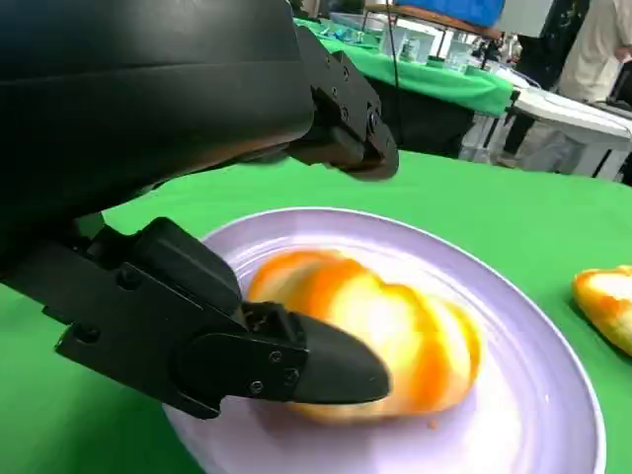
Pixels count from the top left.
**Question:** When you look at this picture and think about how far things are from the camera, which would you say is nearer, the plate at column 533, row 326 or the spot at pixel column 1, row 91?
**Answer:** The spot at pixel column 1, row 91 is nearer.

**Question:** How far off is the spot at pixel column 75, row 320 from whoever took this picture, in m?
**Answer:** That's 0.077 metres.

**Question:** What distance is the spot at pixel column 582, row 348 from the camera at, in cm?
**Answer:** It's 23.5 centimetres away.

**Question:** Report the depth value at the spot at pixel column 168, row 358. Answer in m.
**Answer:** Roughly 0.086 metres.

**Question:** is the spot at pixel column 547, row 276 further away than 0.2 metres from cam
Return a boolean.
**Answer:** true

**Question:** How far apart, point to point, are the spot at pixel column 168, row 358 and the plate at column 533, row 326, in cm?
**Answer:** Best guess: 19.3 centimetres.

